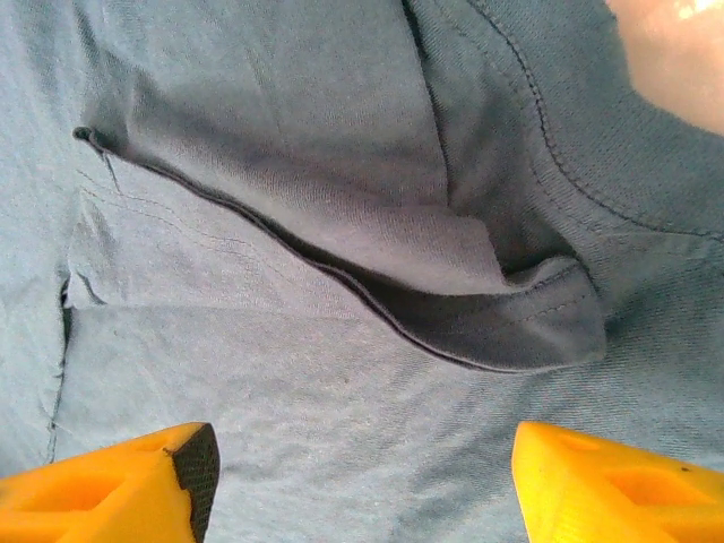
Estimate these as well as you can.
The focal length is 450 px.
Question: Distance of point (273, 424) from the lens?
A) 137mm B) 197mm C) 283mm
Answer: B

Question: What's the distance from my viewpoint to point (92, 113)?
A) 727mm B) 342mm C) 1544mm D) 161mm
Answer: D

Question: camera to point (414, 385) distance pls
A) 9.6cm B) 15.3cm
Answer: B

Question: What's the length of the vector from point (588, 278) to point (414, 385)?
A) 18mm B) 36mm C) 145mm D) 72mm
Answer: D

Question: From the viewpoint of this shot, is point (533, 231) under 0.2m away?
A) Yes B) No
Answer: A

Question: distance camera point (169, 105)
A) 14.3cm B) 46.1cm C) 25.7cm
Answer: A

